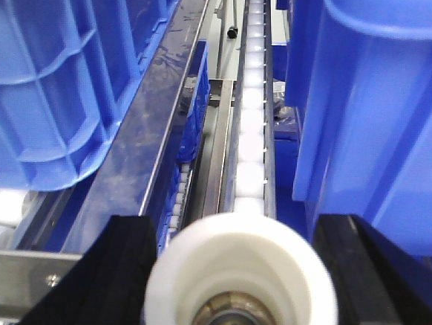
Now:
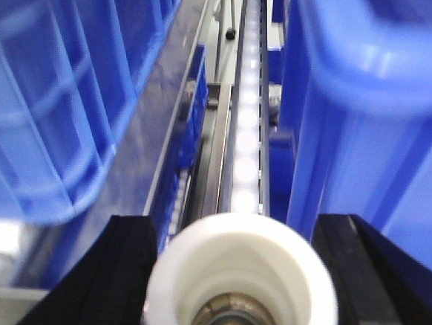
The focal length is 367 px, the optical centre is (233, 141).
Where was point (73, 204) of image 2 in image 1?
[78, 176]
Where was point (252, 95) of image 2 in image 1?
[256, 81]
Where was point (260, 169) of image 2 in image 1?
[264, 150]
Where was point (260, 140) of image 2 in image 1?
[264, 123]
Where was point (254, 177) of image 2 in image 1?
[259, 157]
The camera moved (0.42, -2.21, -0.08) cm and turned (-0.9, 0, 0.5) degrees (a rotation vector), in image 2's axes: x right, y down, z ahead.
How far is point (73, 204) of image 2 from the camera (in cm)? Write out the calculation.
Same point in image 1: (78, 176)
Lens distortion: small
Corrected for the turn = (78, 176) rotated by (0.9, 0, -0.5) degrees = (79, 172)
Shift in y = 172 - 204 = -32 px
Pixels from centre = 172 - 141 = 31 px
Depth = (focal length · move down - pixels from centre · move ahead) / shift = (367 · (-2.21) - 31 · (-0.08)) / (-32) = (-811.07 - (-2.48)) / (-32) = -808.59 / (-32) = 25.3 cm
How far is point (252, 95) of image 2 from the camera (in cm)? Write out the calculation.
Same point in image 1: (256, 81)
Lens distortion: small
Corrected for the turn = (256, 81) rotated by (0.9, 0, -0.5) degrees = (256, 75)
Shift in y = 75 - 95 = -20 px
Pixels from centre = 75 - 141 = -66 px
Depth = (focal length · move down - pixels from centre · move ahead) / shift = (367 · (-2.21) - (-66) · (-0.08)) / (-20) = (-811.07 - 5.28) / (-20) = -816.35 / (-20) = 40.8 cm
